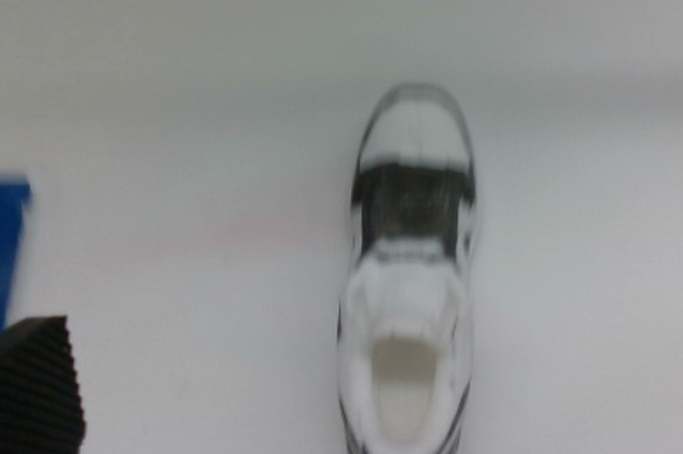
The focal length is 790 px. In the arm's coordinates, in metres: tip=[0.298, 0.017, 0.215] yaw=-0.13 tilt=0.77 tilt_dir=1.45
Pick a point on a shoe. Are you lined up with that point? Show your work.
Shoe: pixel (411, 215)
Spot straight below the gripper: (410, 441)
Error right in the picture ≈ 0.002 m
Error up in the picture ≈ 0.079 m
Picture right, in the arm's axes = (cos(yaw), sin(yaw)) = (cos(-0.13), sin(-0.13)) = (0.992, -0.130)
Picture up, in the arm's axes = (-sin(yaw), cos(yaw)) = (0.130, 0.992)
Move = error right * picture right + error up * picture up = 0.002 * (0.992, -0.130) + 0.079 * (0.130, 0.992) = (0.012, 0.078) m
Target = tip + move = (0.298, 0.017) + (0.012, 0.078) = (0.310, 0.095) m
Length of the move = sqrt(0.012^2 + 0.078^2) = 0.079 m
Lined up (within 0.02 m)? 0.079 >= 0.02, so no
